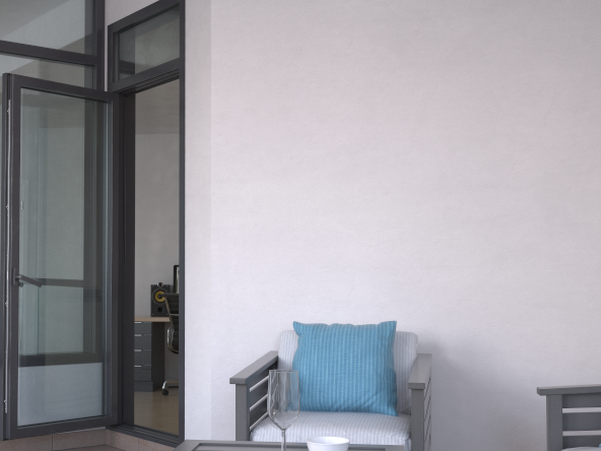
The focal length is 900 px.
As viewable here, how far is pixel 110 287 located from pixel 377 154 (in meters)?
1.86

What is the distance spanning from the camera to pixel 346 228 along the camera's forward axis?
4.56 metres

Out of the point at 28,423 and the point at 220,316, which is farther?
the point at 28,423

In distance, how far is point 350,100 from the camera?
4602 millimetres

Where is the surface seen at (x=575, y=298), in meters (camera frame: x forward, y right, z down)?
(4.44, 1.32, 0.35)

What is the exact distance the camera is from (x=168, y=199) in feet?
31.5

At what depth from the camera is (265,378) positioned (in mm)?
4552

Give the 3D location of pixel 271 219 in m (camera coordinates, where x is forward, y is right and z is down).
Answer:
(4.60, -0.15, -0.03)

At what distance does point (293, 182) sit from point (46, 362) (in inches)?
69.7

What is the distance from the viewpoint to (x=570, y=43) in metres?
4.52

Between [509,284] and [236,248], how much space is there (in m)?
1.36

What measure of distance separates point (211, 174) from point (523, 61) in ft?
5.41

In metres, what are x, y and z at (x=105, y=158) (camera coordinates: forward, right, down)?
(5.40, -1.18, -0.40)

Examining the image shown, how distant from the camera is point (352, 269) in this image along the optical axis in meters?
4.55

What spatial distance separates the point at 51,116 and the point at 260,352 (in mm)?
1859

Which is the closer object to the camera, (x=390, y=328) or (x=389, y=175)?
(x=390, y=328)

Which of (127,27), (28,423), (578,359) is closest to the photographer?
(578,359)

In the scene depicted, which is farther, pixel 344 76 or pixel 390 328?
pixel 344 76

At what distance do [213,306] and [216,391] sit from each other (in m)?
0.44

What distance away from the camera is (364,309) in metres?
4.53

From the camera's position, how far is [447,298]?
450 cm

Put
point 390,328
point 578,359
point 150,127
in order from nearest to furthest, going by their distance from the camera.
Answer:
point 390,328, point 578,359, point 150,127

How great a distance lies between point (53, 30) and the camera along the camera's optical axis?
17.8 ft
